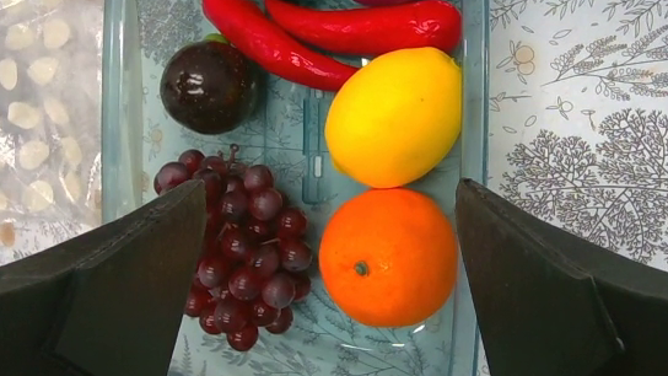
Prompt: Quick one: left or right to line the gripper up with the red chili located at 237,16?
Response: left

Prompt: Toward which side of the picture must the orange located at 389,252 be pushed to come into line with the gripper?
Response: left

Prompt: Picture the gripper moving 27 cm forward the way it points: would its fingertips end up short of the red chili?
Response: no

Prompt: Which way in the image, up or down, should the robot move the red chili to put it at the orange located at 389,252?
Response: down

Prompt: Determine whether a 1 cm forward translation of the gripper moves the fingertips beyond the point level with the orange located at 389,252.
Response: no

